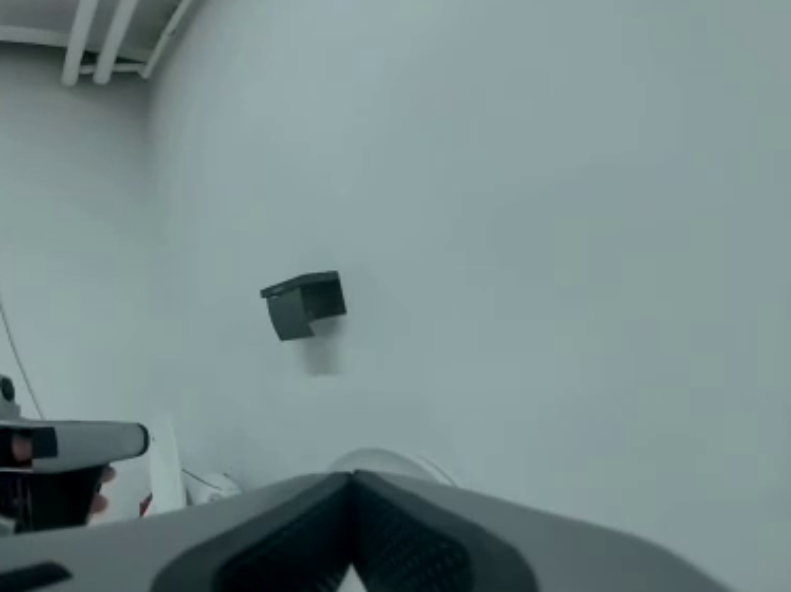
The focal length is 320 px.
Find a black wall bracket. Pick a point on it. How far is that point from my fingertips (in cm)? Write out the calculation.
Where the fingertips would meet: pixel (331, 466), depth: about 10.7 cm
Black wall bracket: pixel (305, 299), depth: about 68.1 cm
Ahead = object depth - fingertip depth = 68.1 - 10.7 = 57.4 cm
Right of the fingertips: about -9.2 cm
Down from the fingertips: about -9.1 cm
Total distance = sqrt(ahead^2 + right^2 + down^2) = sqrt(57.4^2 + (-9.2)^2 + (-9.1)^2) = 58.8 cm
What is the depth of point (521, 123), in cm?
42.3
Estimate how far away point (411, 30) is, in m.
0.498
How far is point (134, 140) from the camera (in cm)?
140.7
